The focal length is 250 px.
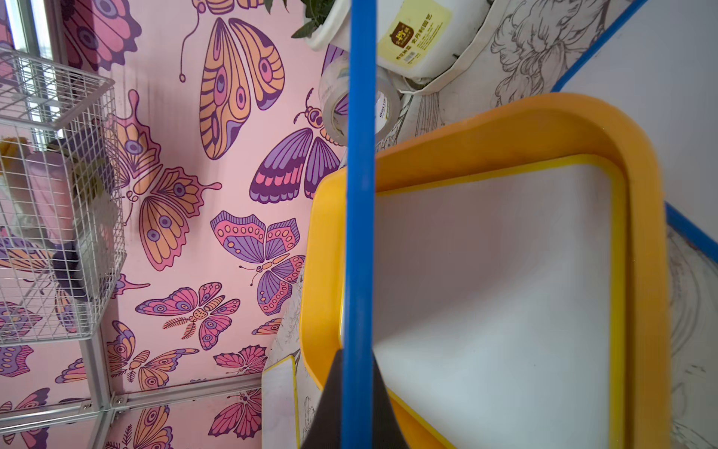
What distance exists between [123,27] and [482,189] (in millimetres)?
447

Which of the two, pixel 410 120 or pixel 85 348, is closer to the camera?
pixel 410 120

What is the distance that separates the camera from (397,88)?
0.314 metres

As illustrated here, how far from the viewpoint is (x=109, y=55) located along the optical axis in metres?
0.319

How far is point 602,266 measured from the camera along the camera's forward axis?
0.467 ft

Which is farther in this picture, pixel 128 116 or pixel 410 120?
pixel 128 116

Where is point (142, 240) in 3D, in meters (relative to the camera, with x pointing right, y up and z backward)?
(-0.390, -0.036, -0.467)

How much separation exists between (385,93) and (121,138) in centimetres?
38.8

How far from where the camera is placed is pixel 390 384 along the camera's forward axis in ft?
0.937

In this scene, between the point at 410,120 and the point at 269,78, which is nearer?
the point at 410,120

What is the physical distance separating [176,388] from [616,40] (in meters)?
1.057

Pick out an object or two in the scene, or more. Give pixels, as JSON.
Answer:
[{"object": "yellow-edged whiteboard", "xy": [505, 272]}]

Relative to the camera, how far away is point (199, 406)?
0.743 meters

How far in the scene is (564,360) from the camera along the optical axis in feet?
0.503

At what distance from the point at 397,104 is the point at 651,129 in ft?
0.761

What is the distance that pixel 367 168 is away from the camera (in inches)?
2.05

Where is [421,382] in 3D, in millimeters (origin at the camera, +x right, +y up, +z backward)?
(69, -150, -251)

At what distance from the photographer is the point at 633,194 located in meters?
0.100
